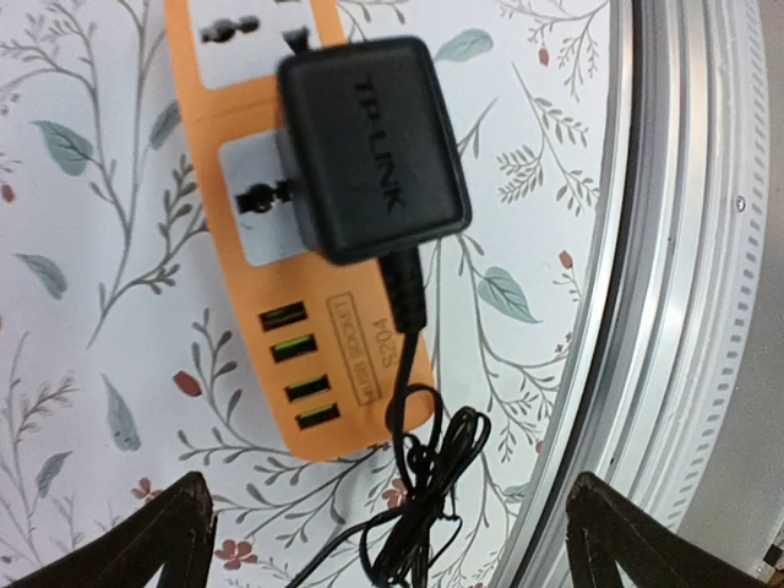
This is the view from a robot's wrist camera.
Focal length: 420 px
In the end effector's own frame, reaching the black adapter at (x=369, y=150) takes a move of 0.3cm to the left, 8.0cm up and 0.2cm forward.
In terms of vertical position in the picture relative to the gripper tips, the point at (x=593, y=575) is further down.
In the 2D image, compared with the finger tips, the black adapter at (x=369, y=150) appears higher.
